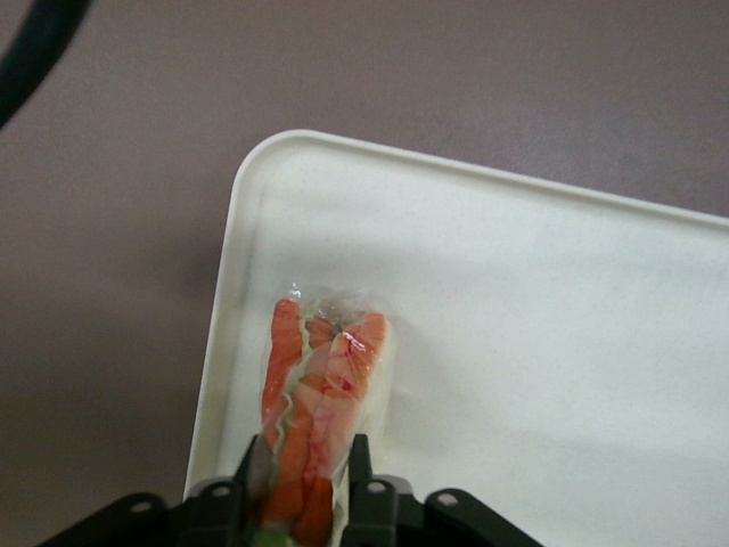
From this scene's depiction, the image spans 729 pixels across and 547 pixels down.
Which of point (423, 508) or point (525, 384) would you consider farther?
point (525, 384)

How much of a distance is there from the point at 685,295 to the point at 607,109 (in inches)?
3.80

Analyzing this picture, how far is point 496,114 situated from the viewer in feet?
0.698

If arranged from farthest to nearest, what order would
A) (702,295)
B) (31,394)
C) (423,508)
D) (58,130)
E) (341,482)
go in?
(31,394)
(58,130)
(702,295)
(341,482)
(423,508)

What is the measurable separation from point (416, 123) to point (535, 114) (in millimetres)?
57

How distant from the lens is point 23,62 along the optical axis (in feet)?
0.767

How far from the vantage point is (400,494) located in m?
0.121

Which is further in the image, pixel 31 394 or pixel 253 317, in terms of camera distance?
pixel 31 394

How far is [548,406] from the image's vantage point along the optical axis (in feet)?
0.735

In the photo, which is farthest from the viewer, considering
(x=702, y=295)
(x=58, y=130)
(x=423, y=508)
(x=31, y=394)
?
(x=31, y=394)

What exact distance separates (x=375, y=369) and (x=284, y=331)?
4.1cm

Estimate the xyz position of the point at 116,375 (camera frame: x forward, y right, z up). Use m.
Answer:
(0.250, -0.143, -0.055)

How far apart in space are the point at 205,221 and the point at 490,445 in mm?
190

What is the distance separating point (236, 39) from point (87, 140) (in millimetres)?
97

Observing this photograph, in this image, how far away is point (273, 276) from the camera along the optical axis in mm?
231

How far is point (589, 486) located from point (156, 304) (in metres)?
0.249

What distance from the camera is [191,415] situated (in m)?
0.248

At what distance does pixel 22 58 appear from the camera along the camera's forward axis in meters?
0.234

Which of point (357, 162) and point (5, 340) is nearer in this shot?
point (357, 162)

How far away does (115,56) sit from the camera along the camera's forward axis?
22.8 centimetres

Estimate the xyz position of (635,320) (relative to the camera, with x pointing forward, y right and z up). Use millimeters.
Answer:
(215, 131, -20)

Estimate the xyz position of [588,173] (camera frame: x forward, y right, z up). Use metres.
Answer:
(0.211, 0.106, 0.051)

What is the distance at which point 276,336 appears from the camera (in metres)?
0.182
